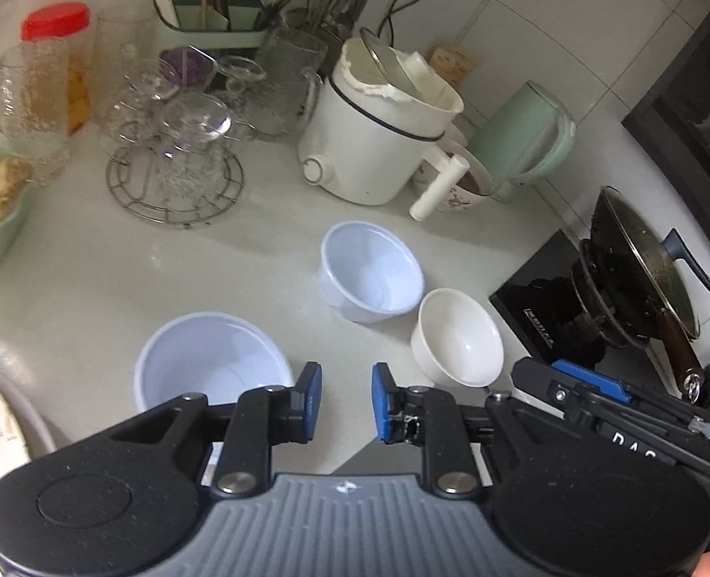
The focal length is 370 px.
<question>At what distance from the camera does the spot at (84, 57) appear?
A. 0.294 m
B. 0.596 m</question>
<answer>A.</answer>
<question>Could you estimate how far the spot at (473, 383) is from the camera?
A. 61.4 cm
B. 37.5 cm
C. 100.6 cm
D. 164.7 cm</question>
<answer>B.</answer>
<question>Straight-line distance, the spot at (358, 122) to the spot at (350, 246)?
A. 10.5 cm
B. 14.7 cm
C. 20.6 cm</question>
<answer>B.</answer>
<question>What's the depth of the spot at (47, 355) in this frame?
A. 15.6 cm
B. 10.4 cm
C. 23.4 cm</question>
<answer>C.</answer>
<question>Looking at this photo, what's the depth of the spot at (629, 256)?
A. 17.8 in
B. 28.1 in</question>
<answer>A.</answer>
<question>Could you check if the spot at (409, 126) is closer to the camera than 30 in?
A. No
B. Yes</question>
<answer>B.</answer>
